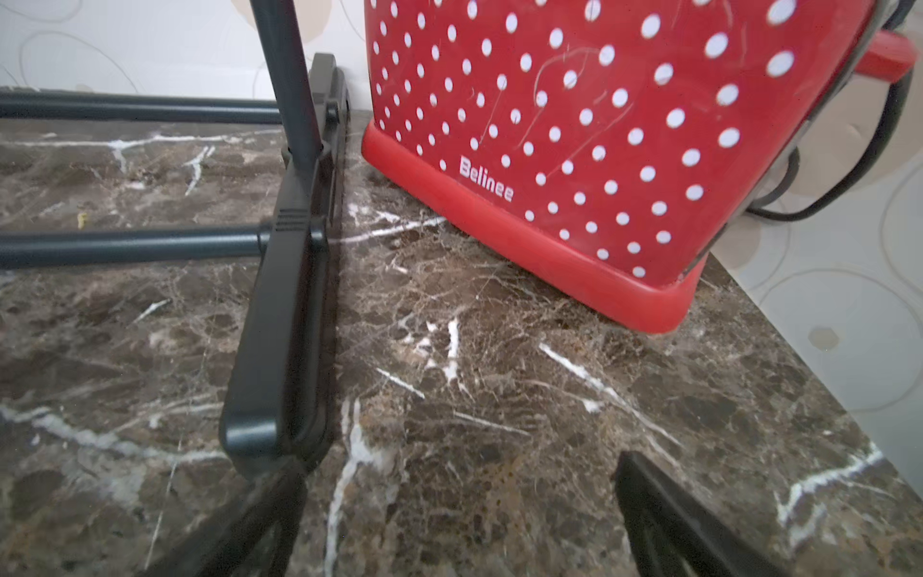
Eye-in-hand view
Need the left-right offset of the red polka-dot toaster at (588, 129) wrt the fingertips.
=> 6.0 cm to the right
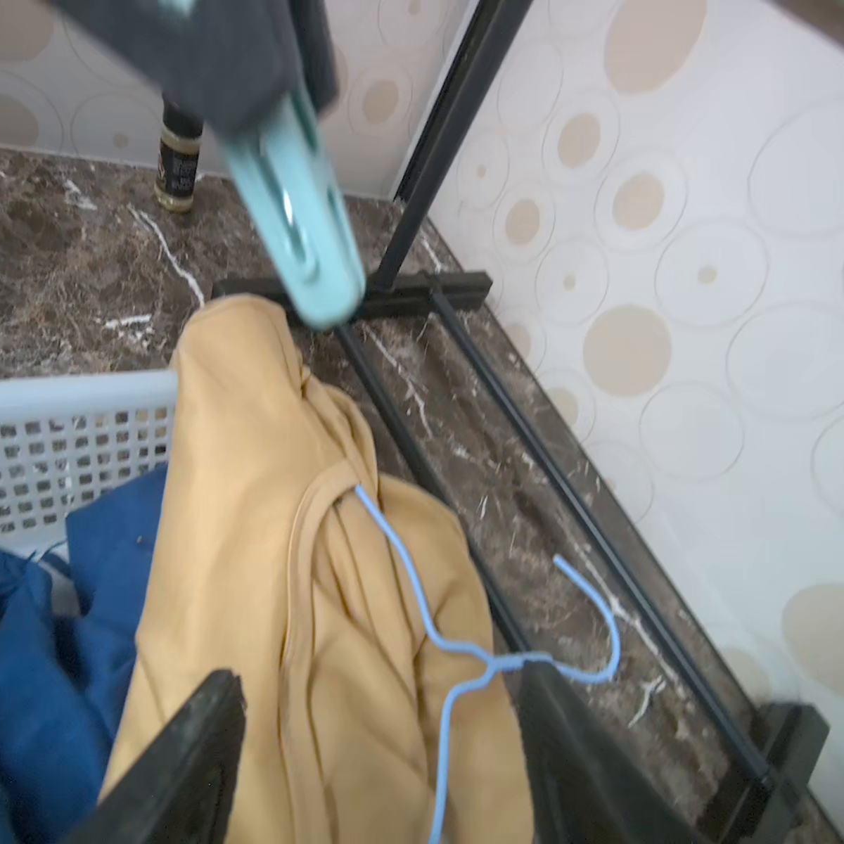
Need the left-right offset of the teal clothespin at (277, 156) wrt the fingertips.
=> 1.9 cm to the left
